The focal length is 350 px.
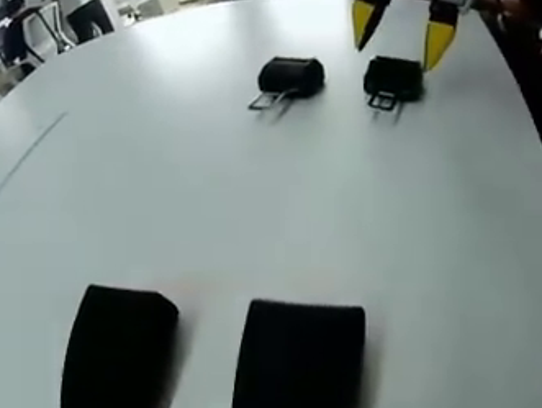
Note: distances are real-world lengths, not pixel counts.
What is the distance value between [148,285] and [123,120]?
222 mm

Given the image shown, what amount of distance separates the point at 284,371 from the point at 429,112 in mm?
239

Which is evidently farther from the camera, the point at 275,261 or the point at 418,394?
the point at 275,261

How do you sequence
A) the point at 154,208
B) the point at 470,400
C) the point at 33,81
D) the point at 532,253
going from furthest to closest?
1. the point at 33,81
2. the point at 154,208
3. the point at 532,253
4. the point at 470,400

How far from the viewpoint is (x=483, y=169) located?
214 mm

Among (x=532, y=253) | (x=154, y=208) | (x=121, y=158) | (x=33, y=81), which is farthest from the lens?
(x=33, y=81)

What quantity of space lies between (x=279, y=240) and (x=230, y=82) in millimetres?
213

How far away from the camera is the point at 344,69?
1.078 feet

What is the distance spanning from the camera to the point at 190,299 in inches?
7.25

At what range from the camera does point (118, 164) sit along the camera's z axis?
0.947ft

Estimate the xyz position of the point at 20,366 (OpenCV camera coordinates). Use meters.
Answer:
(-0.174, 0.098, 0.173)

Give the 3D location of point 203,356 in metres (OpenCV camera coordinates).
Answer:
(-0.034, 0.075, 0.160)

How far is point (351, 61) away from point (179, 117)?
0.182 meters

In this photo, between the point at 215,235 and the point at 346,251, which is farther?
the point at 215,235

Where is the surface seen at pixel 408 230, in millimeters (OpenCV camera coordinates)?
(79, 12, 190)

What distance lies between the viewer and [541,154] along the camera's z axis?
0.219 metres

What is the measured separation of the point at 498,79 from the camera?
0.980ft

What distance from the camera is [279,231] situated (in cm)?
20.4

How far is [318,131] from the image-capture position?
26.2 centimetres

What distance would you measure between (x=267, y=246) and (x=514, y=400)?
158 mm

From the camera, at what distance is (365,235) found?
7.56 inches

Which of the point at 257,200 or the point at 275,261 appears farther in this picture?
the point at 257,200

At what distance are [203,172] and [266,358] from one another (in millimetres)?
159
